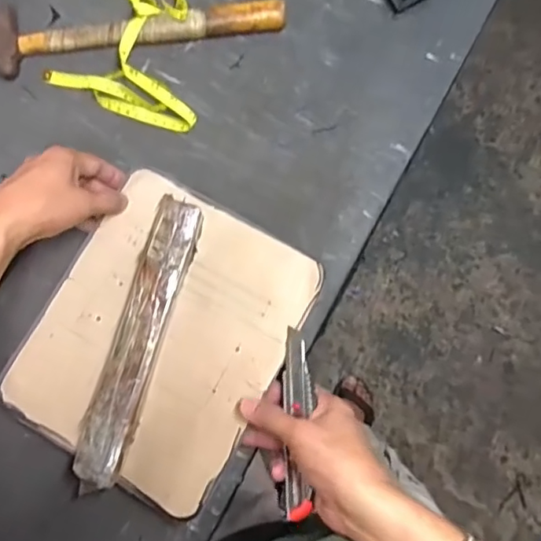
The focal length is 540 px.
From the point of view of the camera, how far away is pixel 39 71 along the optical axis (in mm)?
537

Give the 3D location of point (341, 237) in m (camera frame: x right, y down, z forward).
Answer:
(0.070, -0.034, 0.555)

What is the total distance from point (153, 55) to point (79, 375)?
1.096ft

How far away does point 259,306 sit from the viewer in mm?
518

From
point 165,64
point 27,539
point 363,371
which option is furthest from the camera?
point 363,371

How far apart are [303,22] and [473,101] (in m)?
1.161

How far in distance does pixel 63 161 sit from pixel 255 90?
226mm

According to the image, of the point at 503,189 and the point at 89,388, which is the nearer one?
the point at 89,388

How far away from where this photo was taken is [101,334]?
506mm

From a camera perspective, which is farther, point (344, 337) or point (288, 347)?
point (344, 337)

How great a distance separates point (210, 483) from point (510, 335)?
125.7cm

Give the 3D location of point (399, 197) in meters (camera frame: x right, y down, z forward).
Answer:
(0.346, -0.199, 1.497)

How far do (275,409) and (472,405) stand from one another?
1182mm

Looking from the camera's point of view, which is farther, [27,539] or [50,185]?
[27,539]

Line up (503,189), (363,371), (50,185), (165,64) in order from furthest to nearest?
(503,189), (363,371), (165,64), (50,185)

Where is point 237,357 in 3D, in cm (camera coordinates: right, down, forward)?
(-3.2, 8.1, 50.9)

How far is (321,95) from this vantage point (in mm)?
572

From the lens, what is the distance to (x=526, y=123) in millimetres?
1607

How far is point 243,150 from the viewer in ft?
1.820

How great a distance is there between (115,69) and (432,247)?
114.2cm

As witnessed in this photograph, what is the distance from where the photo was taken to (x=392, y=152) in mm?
571

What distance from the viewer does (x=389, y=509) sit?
1.300 ft

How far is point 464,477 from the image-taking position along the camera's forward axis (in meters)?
1.472
